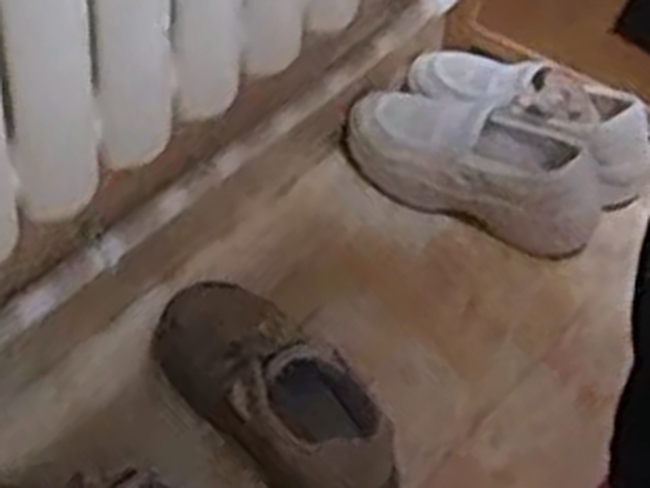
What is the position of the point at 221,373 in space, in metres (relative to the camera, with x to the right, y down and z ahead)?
(-0.078, 0.098, 0.980)

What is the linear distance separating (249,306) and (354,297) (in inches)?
5.58

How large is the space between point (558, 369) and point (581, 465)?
0.102 metres

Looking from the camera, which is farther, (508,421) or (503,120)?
(503,120)

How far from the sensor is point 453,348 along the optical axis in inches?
43.20

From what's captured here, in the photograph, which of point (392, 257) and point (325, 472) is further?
point (392, 257)

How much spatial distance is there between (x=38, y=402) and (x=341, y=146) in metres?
0.404

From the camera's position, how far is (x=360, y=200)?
1.220 m

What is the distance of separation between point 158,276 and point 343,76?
0.785 ft

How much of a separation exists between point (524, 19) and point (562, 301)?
285mm

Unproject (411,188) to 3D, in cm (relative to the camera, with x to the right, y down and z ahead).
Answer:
(8.0, -5.2, 122.6)

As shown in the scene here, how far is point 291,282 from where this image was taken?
1.136 m

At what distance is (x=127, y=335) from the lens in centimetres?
107.5

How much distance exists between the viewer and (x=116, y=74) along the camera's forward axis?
791 mm

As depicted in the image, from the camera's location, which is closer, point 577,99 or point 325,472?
point 325,472

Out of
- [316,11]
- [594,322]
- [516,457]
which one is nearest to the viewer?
[316,11]

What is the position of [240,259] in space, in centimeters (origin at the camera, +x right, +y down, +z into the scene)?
(-7.4, 1.4, 115.0)

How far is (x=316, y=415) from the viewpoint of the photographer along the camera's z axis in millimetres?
917

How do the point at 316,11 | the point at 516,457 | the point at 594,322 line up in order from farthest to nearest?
the point at 594,322, the point at 516,457, the point at 316,11

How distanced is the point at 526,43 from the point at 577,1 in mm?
61

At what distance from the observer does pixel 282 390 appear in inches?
36.66

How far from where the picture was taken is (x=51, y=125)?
75.6 cm

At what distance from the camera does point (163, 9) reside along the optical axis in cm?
79.8
